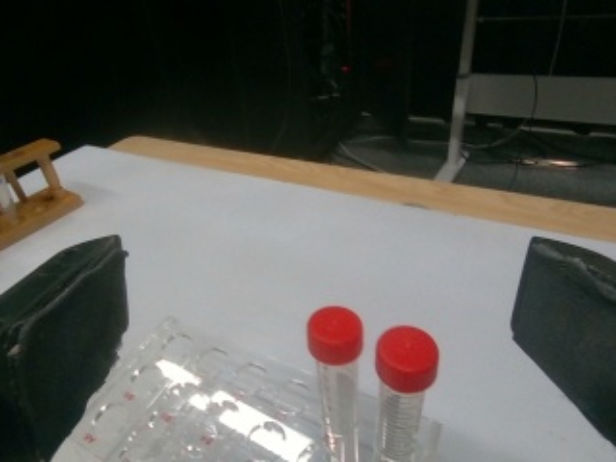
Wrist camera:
What is the depth value of the spot at (574,191)? -> About 157.3 centimetres.
is the camera less than 30 centimetres away from the spot at (233,243) -> No.
Compute the depth of the spot at (131,66) in camera coordinates. -> About 150.4 centimetres.
Checking: how far is the spot at (445,141) from my camera right now? -> About 203.0 centimetres.
Which is further into the scene, the spot at (507,353) or the spot at (266,403)? -> The spot at (507,353).
Distance of the spot at (445,141) relative to the spot at (203,164)? -> About 165.4 centimetres.
From this vantage point, how far off is the spot at (203,164)? -> About 62.3 centimetres.
